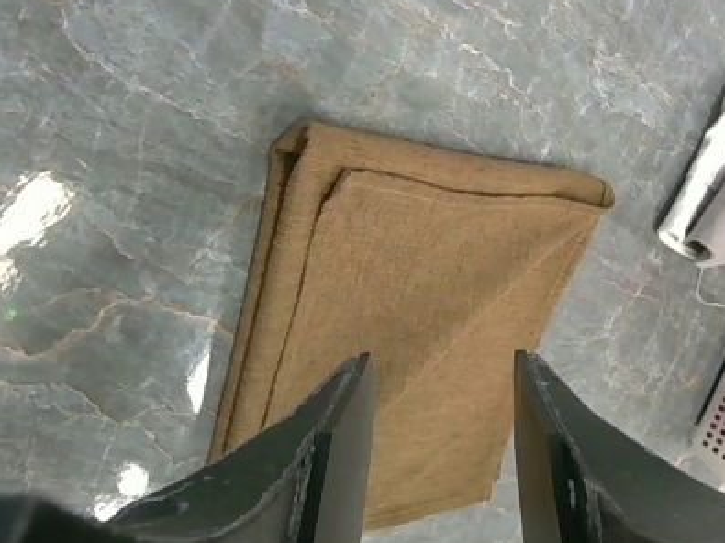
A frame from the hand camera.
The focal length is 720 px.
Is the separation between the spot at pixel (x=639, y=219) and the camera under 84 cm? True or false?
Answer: true
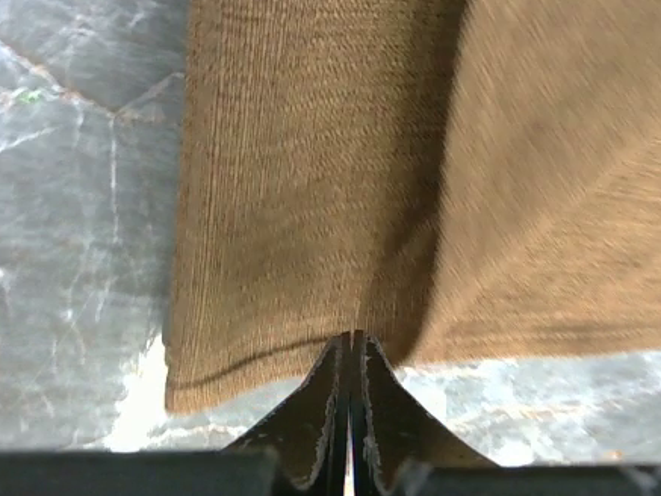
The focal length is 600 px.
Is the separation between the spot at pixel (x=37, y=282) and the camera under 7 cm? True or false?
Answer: false
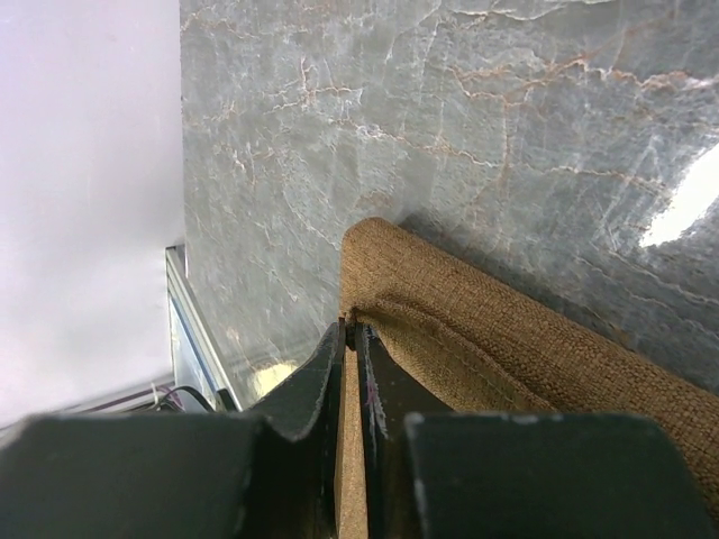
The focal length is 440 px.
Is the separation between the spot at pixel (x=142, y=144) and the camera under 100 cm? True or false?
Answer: true
